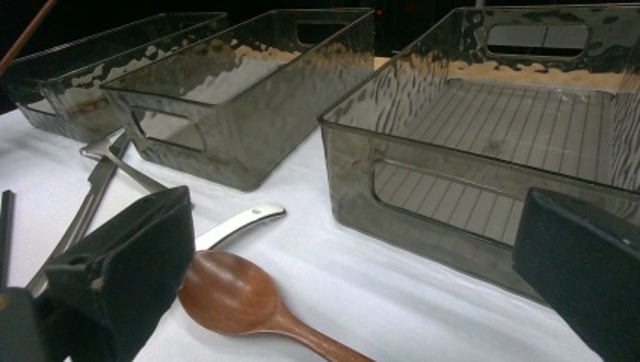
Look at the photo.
<question>how far is pixel column 281, row 103 from pixel column 296, row 98 in real life</question>
<answer>2.2 centimetres</answer>
<question>I'd like the distance from the camera to pixel column 258, row 154.</question>
<answer>25.6 centimetres</answer>
<question>Report the depth value at pixel column 296, row 98.</question>
<answer>28.1 centimetres</answer>
<question>what is distance of pixel column 311, row 110 to the camera</question>
<answer>30.7 centimetres</answer>
<question>the depth at pixel column 423, row 104?</question>
<answer>32.1 centimetres</answer>
<question>Depth of pixel column 417, row 294 from the viewer?</question>
<answer>17.4 centimetres</answer>
